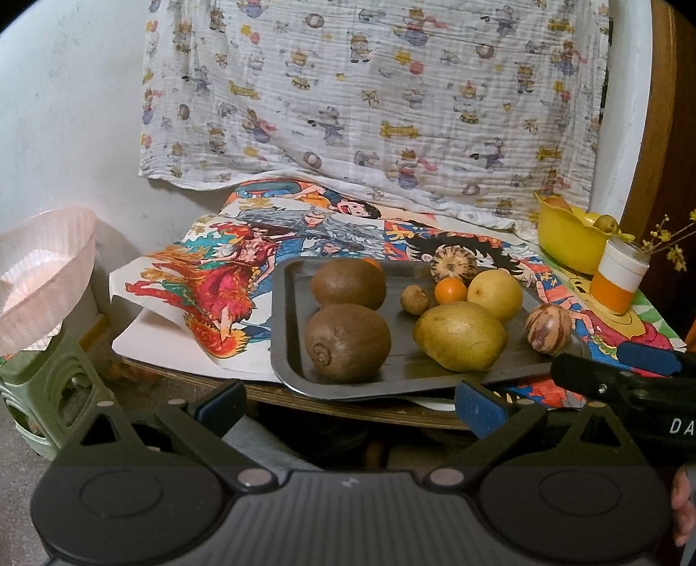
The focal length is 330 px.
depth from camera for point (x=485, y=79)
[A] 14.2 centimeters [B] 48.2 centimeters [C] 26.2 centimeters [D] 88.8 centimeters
[B]

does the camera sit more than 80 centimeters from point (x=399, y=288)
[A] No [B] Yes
[A]

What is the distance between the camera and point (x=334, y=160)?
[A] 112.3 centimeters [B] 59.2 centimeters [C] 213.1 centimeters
[B]

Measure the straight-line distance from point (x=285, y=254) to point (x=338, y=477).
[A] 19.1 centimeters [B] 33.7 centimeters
[B]

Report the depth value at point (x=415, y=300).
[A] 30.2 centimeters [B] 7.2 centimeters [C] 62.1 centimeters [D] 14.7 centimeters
[A]

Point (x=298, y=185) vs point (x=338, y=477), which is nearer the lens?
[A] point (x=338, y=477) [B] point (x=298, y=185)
[A]

